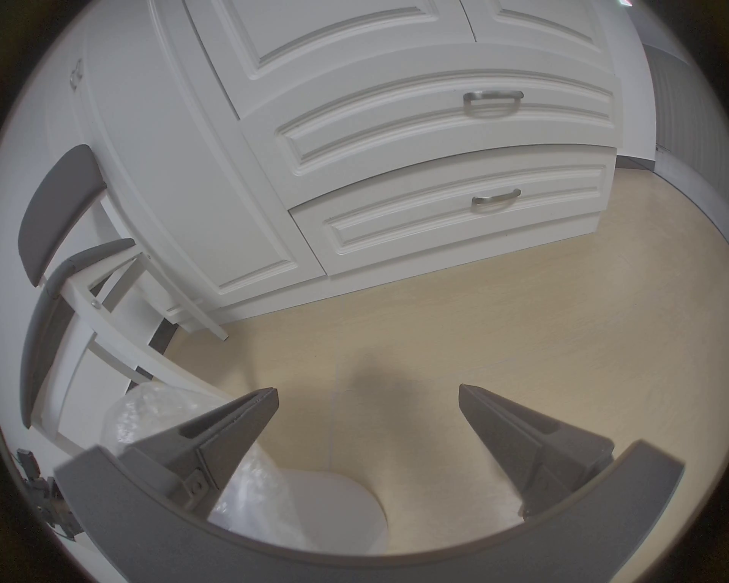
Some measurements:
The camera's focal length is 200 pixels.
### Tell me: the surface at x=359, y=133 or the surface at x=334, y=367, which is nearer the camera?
The surface at x=359, y=133.

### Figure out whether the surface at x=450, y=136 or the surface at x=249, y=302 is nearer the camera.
The surface at x=450, y=136.

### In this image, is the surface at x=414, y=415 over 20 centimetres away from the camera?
Yes.

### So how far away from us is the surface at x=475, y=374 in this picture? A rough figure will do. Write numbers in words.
Twenty-nine centimetres.

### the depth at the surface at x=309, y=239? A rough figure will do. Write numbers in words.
Forty centimetres.

